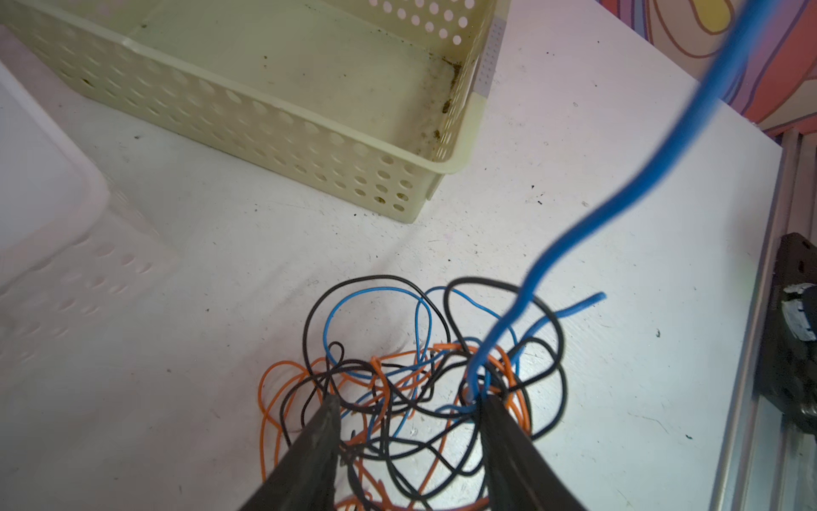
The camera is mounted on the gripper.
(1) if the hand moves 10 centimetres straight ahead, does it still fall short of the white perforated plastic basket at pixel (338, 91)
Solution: Yes
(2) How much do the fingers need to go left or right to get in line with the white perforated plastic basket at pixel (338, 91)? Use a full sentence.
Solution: Centering the tool tip on the white perforated plastic basket at pixel (338, 91) calls for a sideways translation of 6.2 centimetres to the left.
